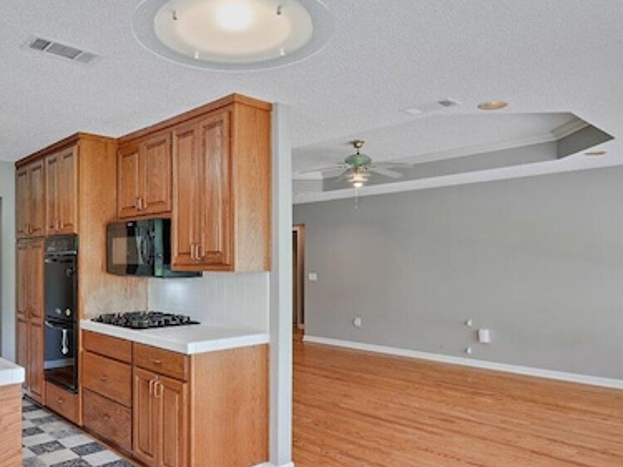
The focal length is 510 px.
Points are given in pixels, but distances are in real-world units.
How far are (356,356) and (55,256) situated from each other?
4578mm

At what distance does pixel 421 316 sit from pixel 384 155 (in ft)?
7.94

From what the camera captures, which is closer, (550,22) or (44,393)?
(550,22)

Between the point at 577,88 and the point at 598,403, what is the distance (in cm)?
338

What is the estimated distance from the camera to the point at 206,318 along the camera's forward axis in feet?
12.1

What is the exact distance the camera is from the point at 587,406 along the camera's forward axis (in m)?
5.07

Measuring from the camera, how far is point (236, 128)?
120 inches

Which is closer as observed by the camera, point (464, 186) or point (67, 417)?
point (67, 417)

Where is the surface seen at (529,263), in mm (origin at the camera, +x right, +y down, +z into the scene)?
(2489, 368, 6397)

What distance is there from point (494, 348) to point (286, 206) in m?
4.41

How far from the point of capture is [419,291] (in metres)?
7.28

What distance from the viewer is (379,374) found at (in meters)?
6.20

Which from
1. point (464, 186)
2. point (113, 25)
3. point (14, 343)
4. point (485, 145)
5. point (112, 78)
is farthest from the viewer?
point (464, 186)

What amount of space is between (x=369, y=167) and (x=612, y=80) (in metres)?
3.03

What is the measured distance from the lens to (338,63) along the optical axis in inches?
104

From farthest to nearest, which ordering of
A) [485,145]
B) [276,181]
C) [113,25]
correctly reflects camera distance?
1. [485,145]
2. [276,181]
3. [113,25]

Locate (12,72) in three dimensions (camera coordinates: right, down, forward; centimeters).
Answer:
(-156, -84, 253)

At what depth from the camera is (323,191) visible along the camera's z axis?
762 cm

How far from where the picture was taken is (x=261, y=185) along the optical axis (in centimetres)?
319

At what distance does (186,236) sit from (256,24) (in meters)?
2.24

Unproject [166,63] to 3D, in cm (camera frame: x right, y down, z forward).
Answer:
(-72, -83, 250)

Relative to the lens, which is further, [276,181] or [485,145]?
[485,145]

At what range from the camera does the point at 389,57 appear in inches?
102
